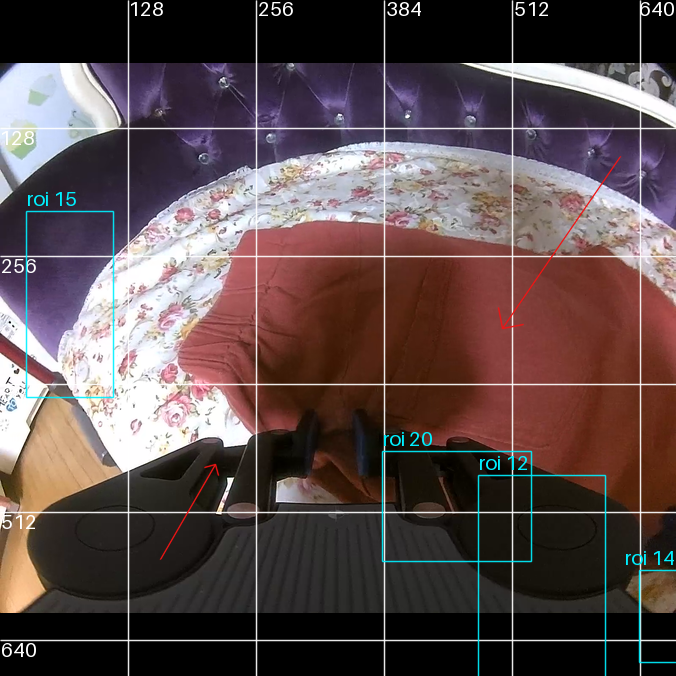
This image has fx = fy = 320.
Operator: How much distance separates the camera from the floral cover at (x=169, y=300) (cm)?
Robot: approximately 27.1 cm
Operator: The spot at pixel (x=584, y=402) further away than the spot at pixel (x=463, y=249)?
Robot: no
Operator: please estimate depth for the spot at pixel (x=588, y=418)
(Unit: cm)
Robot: approximately 14.0 cm
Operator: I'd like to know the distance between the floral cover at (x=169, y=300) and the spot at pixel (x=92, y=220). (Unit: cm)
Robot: approximately 20.1 cm
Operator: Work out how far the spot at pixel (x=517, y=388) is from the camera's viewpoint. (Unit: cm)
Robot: approximately 15.9 cm
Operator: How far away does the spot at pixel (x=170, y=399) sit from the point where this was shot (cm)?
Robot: approximately 21.6 cm
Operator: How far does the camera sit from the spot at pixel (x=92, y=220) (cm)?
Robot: approximately 29.8 cm
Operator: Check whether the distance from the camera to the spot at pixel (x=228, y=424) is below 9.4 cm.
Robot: no
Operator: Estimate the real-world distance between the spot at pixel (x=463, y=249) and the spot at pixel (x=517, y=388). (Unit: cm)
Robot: approximately 11.2 cm
